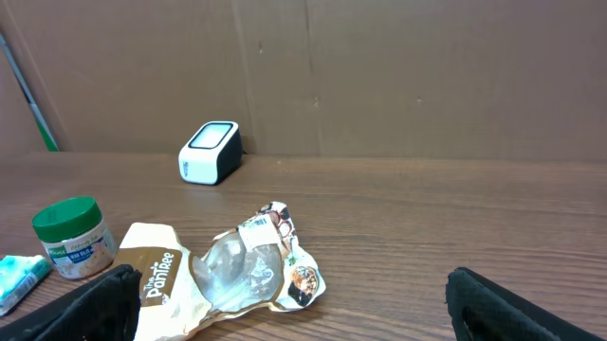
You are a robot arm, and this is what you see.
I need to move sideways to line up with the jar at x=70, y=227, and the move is 26.7 cm to the left.
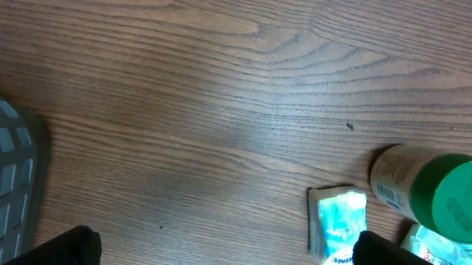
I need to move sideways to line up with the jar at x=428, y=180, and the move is 15.5 cm to the right.
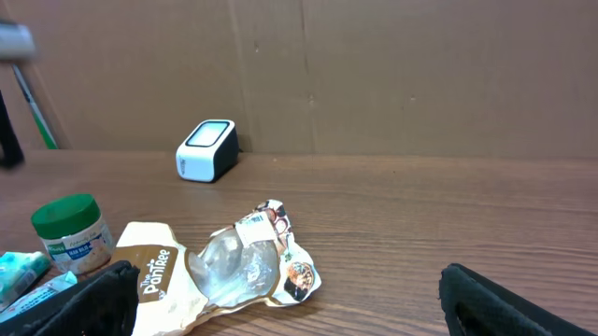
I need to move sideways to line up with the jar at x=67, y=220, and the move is 26.8 cm to the left.
